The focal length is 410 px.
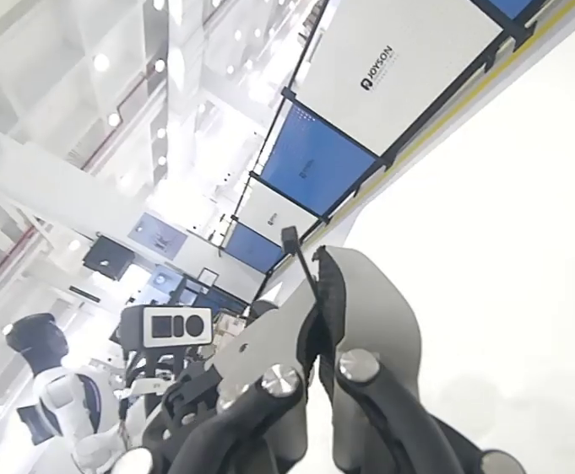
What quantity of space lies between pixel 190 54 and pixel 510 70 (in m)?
6.296

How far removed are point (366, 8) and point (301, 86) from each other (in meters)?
0.742

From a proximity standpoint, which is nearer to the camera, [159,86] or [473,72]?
[473,72]

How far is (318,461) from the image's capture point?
37.8 centimetres

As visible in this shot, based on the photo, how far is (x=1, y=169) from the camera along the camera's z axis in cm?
514.3

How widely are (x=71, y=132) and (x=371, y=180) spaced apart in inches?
214.68

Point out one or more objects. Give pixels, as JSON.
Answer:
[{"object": "thin black zip tie", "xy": [290, 237]}]

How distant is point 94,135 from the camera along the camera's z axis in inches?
275.86

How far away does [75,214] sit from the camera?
17.541 feet

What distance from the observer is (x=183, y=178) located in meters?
7.462

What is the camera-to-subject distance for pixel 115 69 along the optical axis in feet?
22.340

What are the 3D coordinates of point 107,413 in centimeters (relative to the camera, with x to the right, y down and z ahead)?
(-72.8, 73.6, 156.9)

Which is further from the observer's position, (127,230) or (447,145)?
(127,230)

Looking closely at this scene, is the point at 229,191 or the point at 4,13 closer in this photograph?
the point at 4,13

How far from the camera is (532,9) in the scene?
1957 millimetres

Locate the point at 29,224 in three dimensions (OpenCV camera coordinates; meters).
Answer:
(-4.010, -0.147, 6.514)

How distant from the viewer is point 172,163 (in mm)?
7446

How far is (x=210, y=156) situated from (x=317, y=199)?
3.962 m
